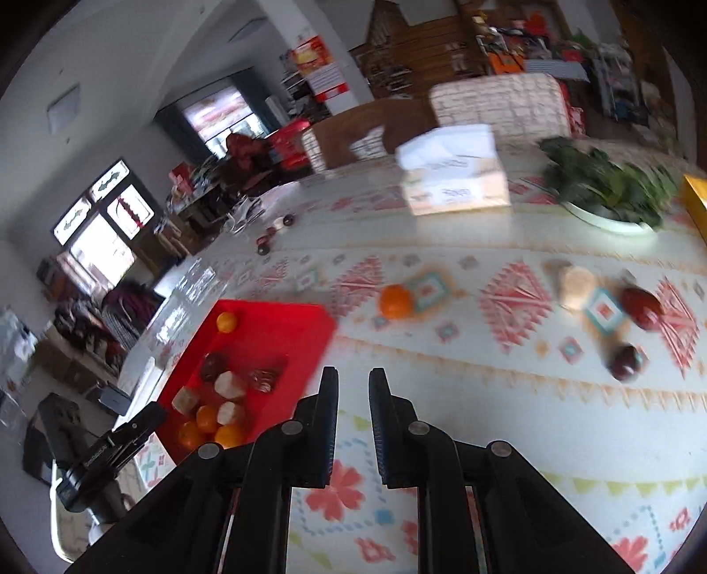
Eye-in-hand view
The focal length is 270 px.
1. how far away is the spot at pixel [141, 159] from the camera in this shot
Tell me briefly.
3389mm.
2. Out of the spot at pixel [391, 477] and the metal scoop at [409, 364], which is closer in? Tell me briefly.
I can't tell, because I don't see any metal scoop.
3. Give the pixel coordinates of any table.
[486, 420]
